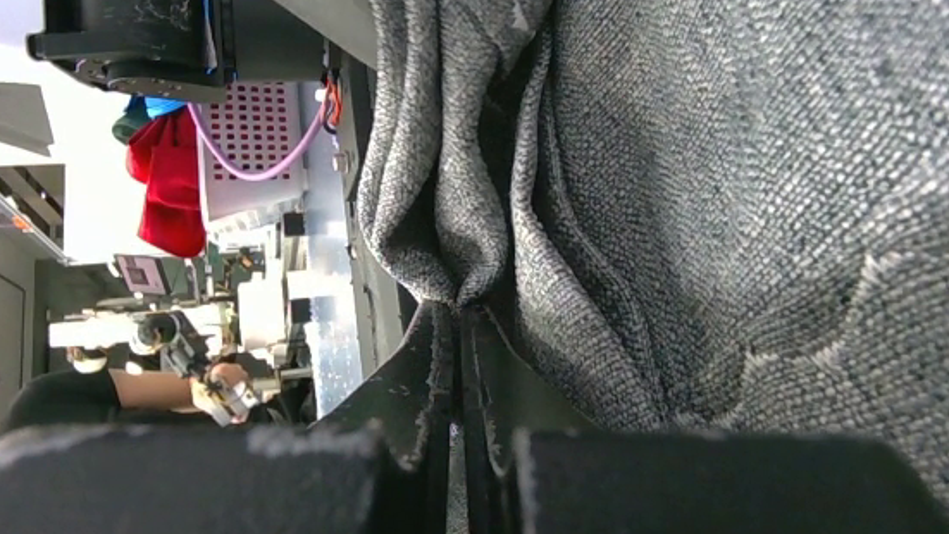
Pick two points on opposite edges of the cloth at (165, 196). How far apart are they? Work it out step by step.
Real span ≈ 13.5 cm
Edges: (158, 120), (171, 253)
Span in pixels = √((171 - 158)² + (253 - 120)²) = 134 px
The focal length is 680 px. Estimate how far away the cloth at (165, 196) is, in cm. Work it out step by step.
Distance from the camera = focal length · real span / span in pixels = 680 · 13.5 / 134 = 68.5 cm
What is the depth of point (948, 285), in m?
0.06
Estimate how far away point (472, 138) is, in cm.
12.3
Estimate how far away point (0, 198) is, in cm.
338.3
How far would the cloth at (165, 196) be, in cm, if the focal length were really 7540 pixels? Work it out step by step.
Distance from the camera = focal length · real span / span in pixels = 7540 · 13.5 / 134 = 759.6 cm
